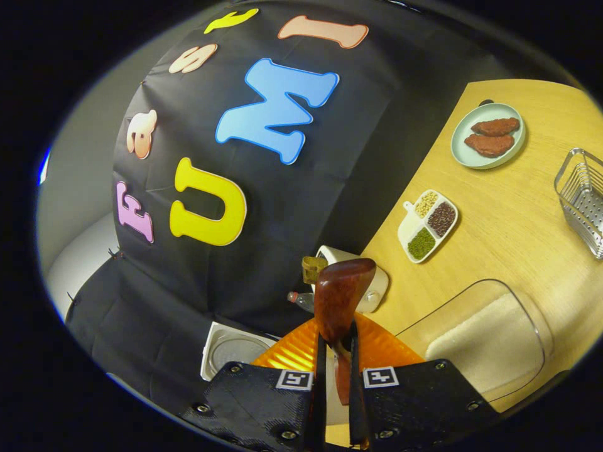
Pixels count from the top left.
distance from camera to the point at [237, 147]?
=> 22 in
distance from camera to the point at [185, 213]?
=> 27 in
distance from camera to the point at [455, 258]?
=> 11 in
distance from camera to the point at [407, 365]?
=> 2 in
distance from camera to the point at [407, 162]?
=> 20 in
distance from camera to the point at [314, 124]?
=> 20 in
